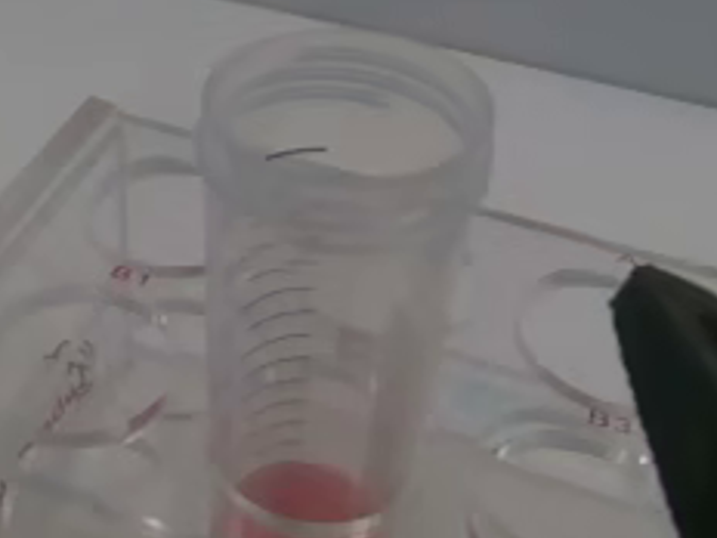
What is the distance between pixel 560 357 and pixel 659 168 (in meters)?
0.095

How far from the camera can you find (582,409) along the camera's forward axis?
24.4 centimetres

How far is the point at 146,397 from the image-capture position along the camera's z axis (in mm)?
224

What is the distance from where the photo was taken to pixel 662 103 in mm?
354

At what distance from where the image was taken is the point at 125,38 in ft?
1.133

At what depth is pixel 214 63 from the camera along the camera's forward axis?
34.0 cm

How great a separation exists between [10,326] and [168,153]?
0.273 ft

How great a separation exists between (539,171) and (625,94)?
0.196 ft

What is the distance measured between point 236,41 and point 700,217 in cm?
15.9

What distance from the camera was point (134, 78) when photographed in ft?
1.074

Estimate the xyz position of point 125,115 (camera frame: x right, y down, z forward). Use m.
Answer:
(-0.074, -0.048, 0.311)

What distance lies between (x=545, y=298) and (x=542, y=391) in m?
0.034

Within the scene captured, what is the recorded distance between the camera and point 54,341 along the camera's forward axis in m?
0.236

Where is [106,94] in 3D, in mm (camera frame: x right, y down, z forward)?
(-82, -56, 319)

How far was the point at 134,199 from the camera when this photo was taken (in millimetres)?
280

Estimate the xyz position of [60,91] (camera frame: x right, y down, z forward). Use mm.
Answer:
(-96, -57, 316)

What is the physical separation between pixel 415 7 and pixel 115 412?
0.660 feet

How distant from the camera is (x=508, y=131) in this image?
331 millimetres
